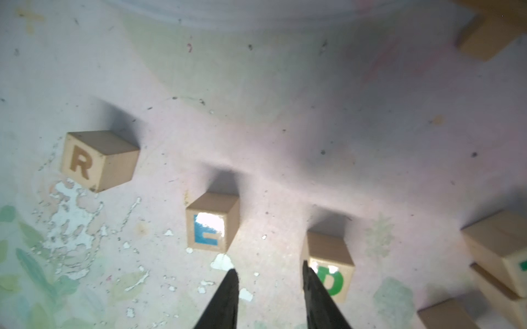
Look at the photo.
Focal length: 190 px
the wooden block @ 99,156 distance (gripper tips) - 5.0 inches
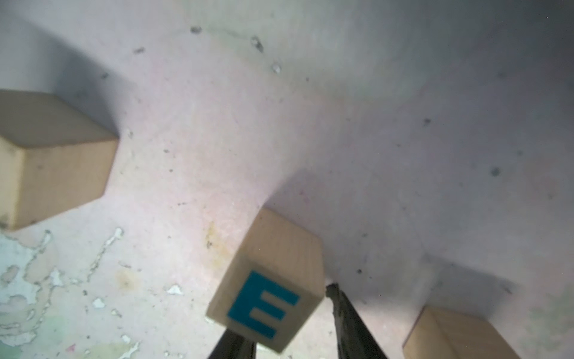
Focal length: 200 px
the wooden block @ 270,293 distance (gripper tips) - 1.7 inches
